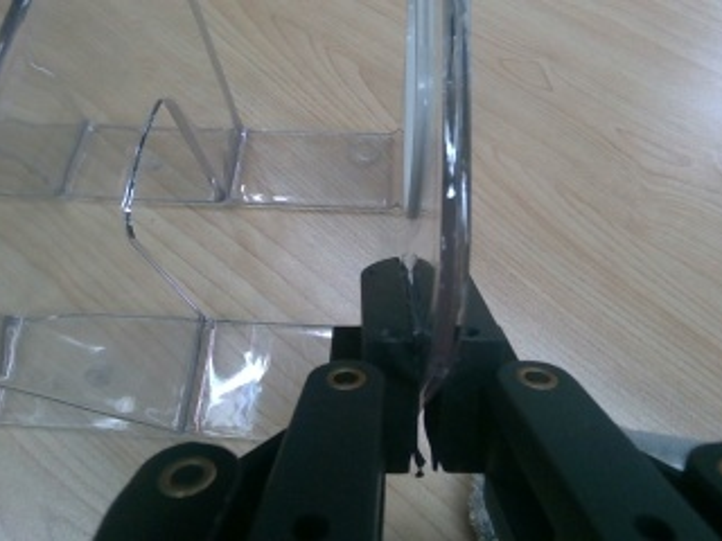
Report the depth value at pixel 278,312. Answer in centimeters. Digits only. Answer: 20.5
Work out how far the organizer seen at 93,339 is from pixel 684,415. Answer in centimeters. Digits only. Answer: 23.6
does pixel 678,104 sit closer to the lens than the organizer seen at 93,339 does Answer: no
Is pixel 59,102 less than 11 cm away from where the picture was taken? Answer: no
